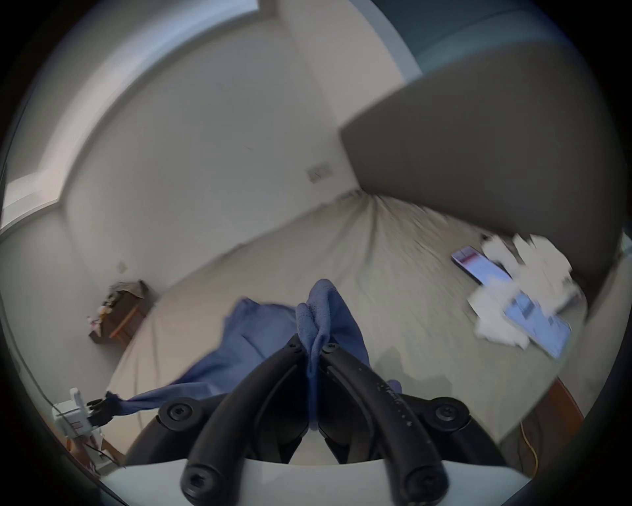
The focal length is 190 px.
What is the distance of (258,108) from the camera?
106.7 cm

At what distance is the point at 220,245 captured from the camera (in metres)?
1.427

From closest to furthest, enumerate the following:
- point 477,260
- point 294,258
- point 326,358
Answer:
1. point 326,358
2. point 477,260
3. point 294,258

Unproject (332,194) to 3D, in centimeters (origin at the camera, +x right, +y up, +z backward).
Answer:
(13.0, 46.8, -142.1)

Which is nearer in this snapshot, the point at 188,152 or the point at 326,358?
the point at 326,358

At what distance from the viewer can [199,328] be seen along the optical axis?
2.079 ft

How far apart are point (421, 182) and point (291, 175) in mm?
967

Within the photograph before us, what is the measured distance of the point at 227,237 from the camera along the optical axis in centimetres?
141.3

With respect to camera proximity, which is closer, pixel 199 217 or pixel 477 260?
pixel 477 260

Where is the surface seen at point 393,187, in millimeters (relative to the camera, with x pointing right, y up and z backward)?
(393, 334, -857)

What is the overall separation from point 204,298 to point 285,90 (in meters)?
1.515

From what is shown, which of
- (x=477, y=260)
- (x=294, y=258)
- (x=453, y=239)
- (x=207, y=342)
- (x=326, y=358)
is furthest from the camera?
(x=294, y=258)

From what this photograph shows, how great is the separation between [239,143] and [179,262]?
3.784 ft

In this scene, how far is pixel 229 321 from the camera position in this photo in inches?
21.76

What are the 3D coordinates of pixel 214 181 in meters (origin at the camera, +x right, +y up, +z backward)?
(-0.776, 0.554, -1.222)

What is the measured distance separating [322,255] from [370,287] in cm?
29.9

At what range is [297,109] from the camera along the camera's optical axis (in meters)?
1.117

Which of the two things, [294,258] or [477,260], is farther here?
[294,258]

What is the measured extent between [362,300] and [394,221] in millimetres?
425

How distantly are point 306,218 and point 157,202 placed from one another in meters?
1.289

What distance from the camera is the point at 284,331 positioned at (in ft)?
1.374

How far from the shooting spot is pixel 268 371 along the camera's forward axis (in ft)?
0.223

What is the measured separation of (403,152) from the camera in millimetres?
625
